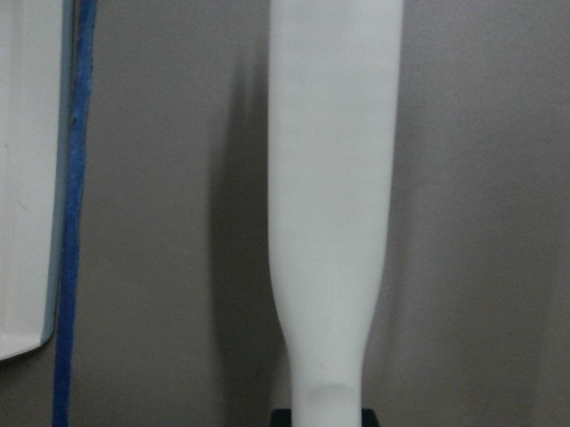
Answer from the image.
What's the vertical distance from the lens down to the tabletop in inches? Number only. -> 9.1
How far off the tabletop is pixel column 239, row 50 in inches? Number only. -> 0.0
